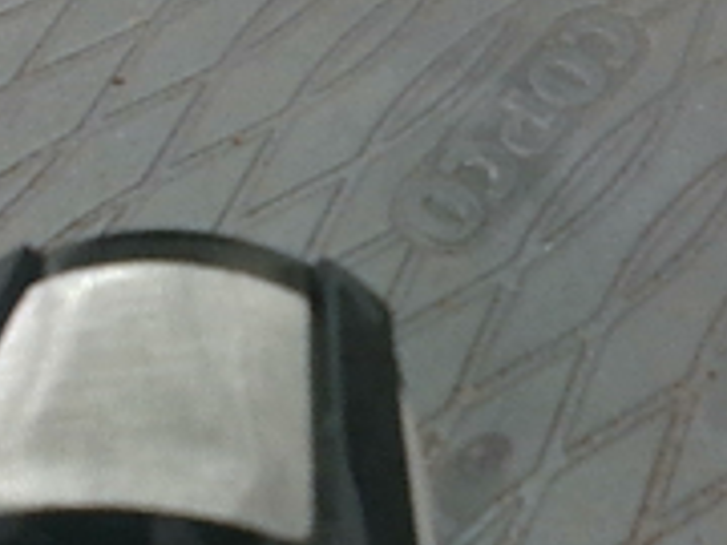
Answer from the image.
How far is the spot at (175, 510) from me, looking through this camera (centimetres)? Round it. 6 cm.
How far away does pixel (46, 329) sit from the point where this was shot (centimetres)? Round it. 8 cm.
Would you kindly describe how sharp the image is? The image is rather blurry and low in resolution, with soft fine detail.
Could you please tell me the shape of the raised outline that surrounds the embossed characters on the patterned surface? A long rounded oval
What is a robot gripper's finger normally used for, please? Grasping and holding objects
